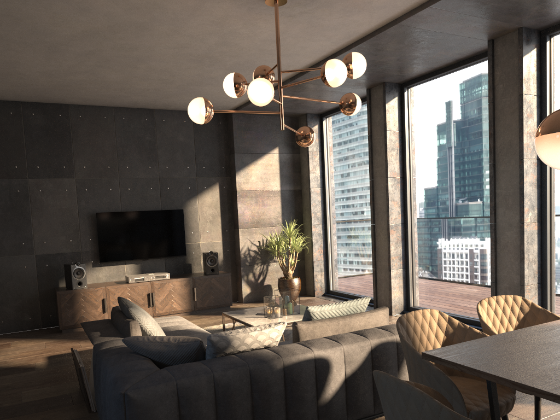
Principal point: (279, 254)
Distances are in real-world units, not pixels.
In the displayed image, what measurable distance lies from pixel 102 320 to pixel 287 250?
4.42 metres

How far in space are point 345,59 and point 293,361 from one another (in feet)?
7.42

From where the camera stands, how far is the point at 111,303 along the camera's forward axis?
654 cm

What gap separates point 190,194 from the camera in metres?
7.51

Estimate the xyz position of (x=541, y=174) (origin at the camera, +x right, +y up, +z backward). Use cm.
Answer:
(252, 77, -466)

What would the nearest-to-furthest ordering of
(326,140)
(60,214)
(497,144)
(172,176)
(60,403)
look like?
1. (60,403)
2. (497,144)
3. (60,214)
4. (172,176)
5. (326,140)

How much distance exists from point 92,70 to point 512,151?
4.43 meters

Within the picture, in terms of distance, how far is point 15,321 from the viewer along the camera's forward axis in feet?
21.2

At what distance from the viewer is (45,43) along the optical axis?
14.4 ft

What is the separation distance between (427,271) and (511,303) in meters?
3.21

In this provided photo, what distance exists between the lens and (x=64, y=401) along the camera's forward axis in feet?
12.6

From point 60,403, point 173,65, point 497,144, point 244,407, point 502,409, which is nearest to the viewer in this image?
point 502,409

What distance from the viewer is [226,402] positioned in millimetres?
2597

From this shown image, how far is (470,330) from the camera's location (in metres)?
2.65

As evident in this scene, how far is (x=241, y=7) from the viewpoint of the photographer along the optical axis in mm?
3844

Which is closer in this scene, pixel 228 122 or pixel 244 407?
pixel 244 407

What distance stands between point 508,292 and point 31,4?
4869 mm

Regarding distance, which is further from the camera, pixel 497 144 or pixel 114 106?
pixel 114 106

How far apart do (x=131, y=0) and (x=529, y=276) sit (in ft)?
13.9

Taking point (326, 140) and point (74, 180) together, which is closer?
point (74, 180)

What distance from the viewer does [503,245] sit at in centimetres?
483

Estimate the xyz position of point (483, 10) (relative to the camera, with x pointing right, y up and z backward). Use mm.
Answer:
(1689, 2030, -4015)

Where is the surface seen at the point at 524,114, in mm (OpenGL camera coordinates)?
(2277, 1303, -4503)
